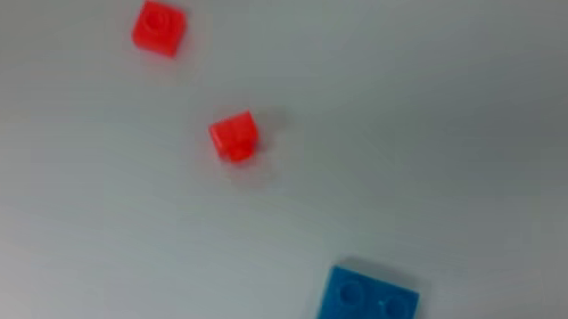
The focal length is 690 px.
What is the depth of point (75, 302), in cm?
24.6
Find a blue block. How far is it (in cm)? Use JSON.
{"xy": [367, 313], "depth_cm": 23.7}
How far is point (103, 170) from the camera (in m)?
0.26
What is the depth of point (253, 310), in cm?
24.6
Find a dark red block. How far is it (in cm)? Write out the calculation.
Location: (159, 29)
Opposite edges: (151, 50), (168, 5)
Apparent size = √((168 - 151)² + (50 - 5)²) = 48 px
Actual size ≈ 1.9 cm
Distance = focal length · actual size / apparent size = 690 · 1.9 / 48 = 27.3 cm
